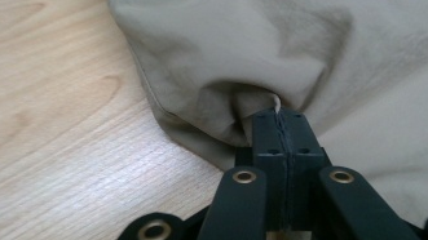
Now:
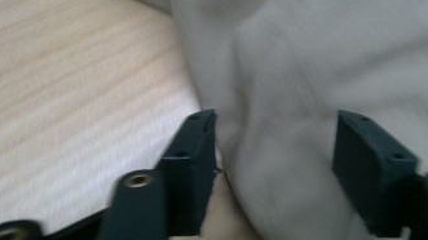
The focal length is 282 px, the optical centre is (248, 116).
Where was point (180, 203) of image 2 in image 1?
on the gripper
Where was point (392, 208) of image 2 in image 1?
on the gripper
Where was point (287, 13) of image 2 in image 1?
[410, 192]
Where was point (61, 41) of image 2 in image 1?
[120, 222]
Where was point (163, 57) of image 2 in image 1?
out of view
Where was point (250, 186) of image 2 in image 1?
out of view
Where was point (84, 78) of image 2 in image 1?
out of view
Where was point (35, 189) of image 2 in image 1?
out of view
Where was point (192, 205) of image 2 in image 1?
on the gripper
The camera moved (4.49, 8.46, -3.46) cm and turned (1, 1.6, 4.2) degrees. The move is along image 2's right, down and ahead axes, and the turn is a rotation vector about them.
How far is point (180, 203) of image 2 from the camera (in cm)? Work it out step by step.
Same point in image 1: it moves with the camera, so can't triangulate
Estimated depth ~ 7.2 cm
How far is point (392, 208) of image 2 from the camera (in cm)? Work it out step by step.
Same point in image 1: it moves with the camera, so can't triangulate
Estimated depth ~ 7.0 cm
